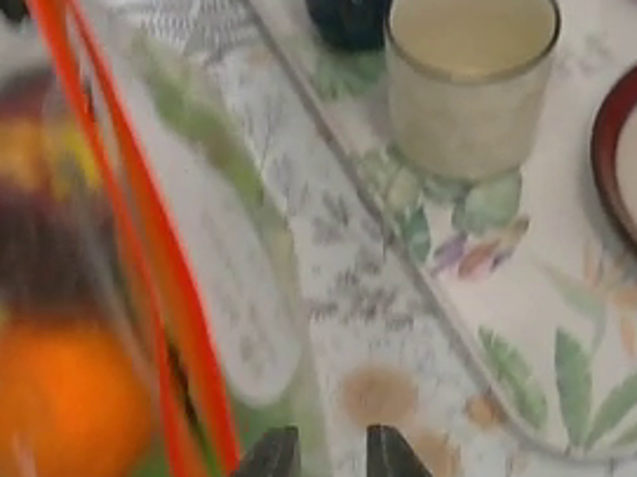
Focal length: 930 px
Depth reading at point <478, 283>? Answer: Point <478, 283> sits 490 millimeters from the camera.
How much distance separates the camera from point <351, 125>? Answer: The distance between the lens and point <351, 125> is 560 millimeters.
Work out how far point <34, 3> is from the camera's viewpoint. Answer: From the viewpoint of this photo, point <34, 3> is 213 millimeters away.
